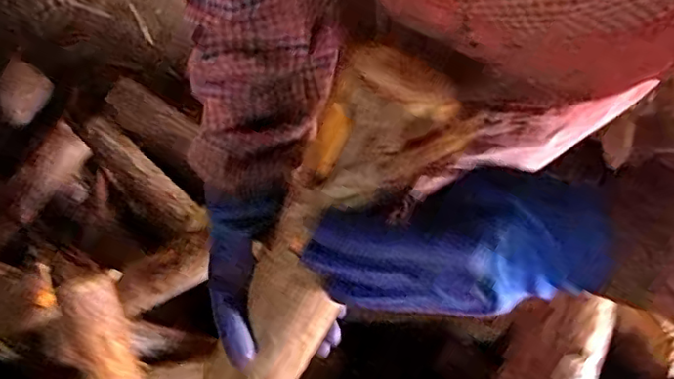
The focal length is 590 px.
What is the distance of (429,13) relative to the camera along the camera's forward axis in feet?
1.078

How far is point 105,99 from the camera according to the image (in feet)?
4.049

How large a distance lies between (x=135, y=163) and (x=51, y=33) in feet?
1.432

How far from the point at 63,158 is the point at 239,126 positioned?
2.714ft

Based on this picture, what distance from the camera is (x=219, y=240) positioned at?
1.379 ft

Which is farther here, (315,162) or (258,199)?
(258,199)

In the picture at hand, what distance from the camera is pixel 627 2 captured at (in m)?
0.263

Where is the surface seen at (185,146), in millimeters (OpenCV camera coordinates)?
(-337, -95, 1245)

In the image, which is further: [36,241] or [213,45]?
[36,241]

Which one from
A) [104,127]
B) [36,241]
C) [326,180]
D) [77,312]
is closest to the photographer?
[326,180]

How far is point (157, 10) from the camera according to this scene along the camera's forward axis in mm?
1394

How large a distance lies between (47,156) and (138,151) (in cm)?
18.8

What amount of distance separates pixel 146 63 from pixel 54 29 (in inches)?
10.02

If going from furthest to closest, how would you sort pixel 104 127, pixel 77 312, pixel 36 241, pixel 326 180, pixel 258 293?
pixel 104 127 → pixel 36 241 → pixel 77 312 → pixel 258 293 → pixel 326 180

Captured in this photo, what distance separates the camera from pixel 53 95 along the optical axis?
4.163 feet

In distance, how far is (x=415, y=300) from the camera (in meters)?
0.375

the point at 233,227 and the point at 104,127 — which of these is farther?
the point at 104,127

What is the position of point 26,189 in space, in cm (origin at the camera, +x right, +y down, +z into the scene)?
(-58.9, -0.1, 103.1)

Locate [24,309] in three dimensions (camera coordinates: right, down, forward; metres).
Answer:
(-0.464, 0.178, 0.807)

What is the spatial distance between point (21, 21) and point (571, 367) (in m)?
1.311

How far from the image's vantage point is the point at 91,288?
707 mm

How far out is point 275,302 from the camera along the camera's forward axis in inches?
16.30

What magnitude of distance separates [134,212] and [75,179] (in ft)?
0.441
